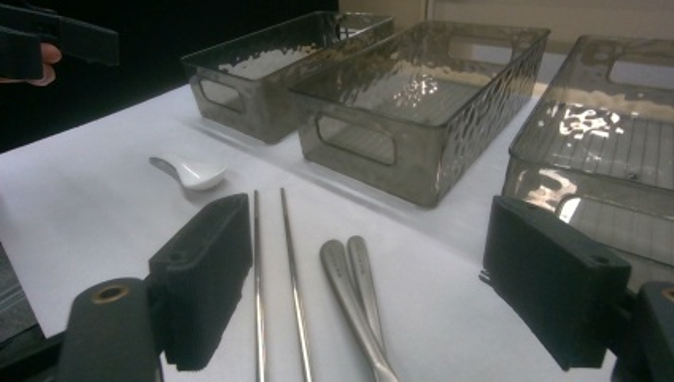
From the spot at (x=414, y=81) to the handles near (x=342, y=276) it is 341 mm.
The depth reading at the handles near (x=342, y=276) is 233 mm.
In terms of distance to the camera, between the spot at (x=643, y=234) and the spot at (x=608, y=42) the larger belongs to the spot at (x=608, y=42).
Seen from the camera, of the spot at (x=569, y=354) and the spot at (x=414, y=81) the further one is the spot at (x=414, y=81).
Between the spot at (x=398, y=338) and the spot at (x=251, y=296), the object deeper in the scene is the spot at (x=251, y=296).
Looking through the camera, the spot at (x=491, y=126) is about 325 mm away.
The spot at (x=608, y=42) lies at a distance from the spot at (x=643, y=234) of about 265 mm.
